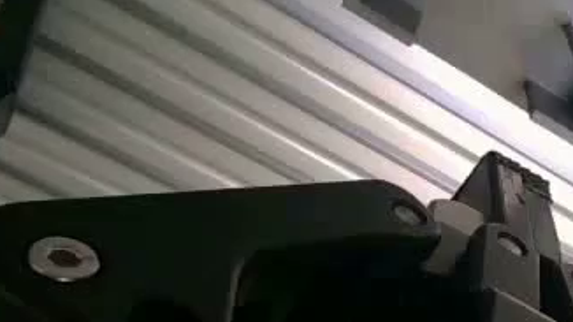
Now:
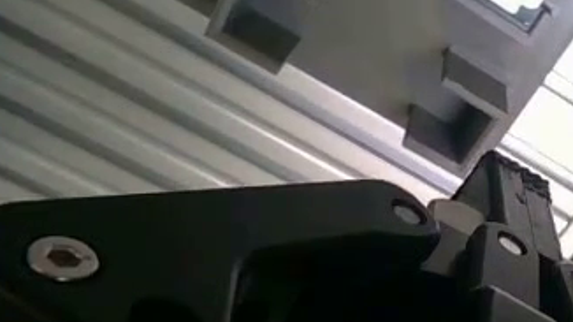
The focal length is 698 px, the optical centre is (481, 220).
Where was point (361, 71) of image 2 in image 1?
[480, 46]
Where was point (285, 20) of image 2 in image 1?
out of view
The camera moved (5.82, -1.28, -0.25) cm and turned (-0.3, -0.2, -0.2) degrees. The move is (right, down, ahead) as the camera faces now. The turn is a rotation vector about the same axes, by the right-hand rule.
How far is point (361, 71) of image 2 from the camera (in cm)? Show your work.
In image 1: (480, 46)
Lens distortion: small
With the camera's turn undone = (480, 46) rotated by (0.3, 0.2, 0.2) degrees = (483, 42)
Disparity in x = 483 - 361 = 122 px
Pixels from centre = 483 - 481 = 2 px
Depth = (focal length * move right - pixels from centre * move ahead) / disparity = (698 * 5.82 - 2 * (-0.25)) / 122 = (4062.36 - (-0.5)) / 122 = 4062.86 / 122 = 33.3 cm
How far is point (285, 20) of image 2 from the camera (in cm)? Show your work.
In image 1: out of view, so can't triangulate
Depth by eye: about 31.9 cm
